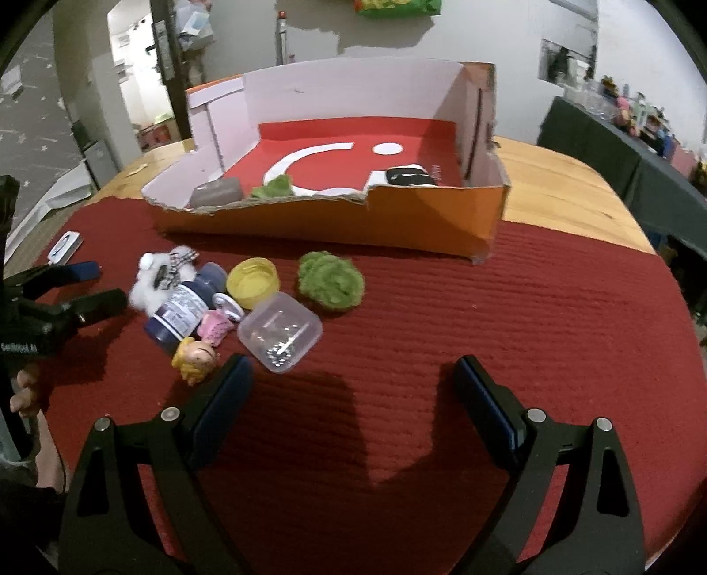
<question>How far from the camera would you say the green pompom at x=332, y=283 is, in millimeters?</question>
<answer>The green pompom at x=332, y=283 sits about 133mm away.</answer>
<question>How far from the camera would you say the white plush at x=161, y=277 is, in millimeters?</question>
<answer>The white plush at x=161, y=277 sits about 147mm away.</answer>
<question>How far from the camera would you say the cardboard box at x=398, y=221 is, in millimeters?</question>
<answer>The cardboard box at x=398, y=221 sits about 140mm away.</answer>
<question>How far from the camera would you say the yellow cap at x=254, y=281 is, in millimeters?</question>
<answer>The yellow cap at x=254, y=281 sits about 153mm away.</answer>
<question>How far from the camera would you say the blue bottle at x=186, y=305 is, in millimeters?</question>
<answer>The blue bottle at x=186, y=305 sits about 126mm away.</answer>
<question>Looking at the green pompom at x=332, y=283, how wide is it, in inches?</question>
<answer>I'd say 1.5in.</answer>
